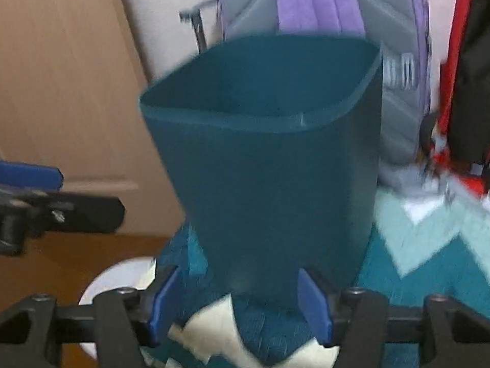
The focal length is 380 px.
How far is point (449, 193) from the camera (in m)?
0.557
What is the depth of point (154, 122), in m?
0.344
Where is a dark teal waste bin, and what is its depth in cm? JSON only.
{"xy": [264, 129], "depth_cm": 28.3}
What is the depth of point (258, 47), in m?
0.479
